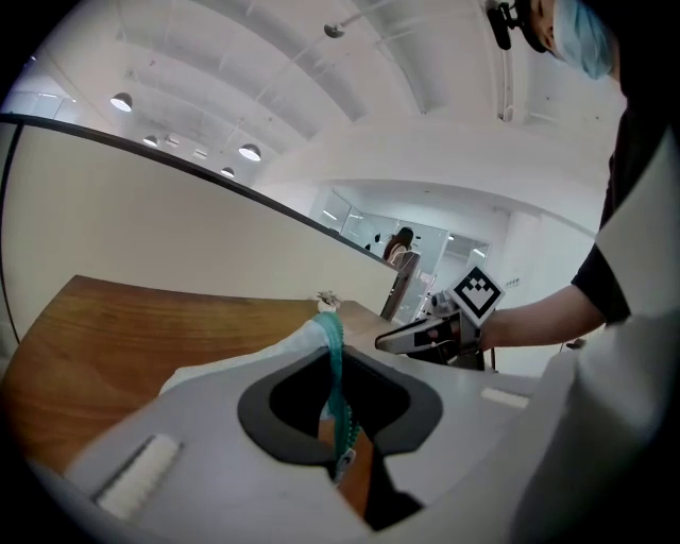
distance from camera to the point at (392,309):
1.728 meters.
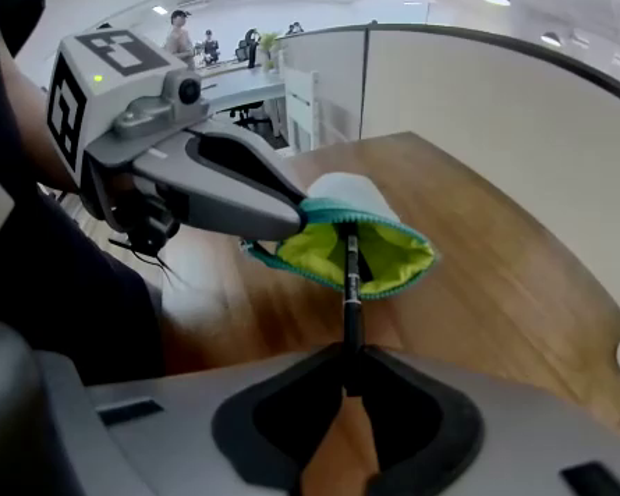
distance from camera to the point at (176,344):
0.216 meters.
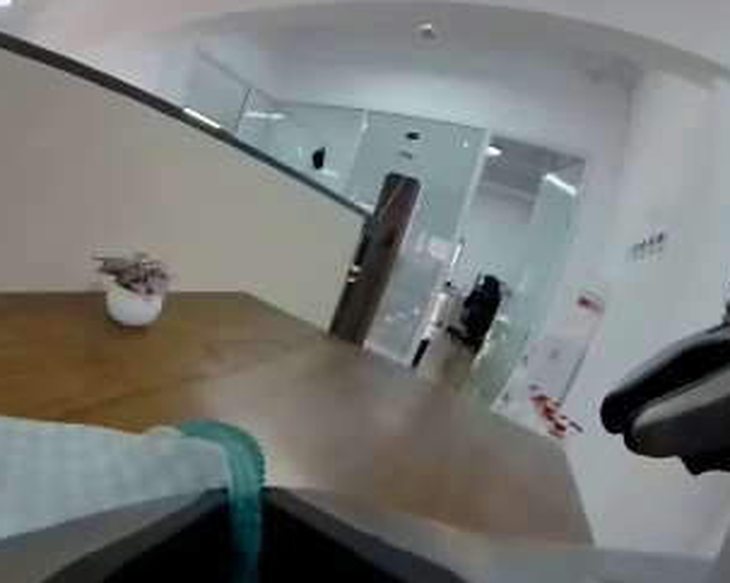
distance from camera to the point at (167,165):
0.429 meters.
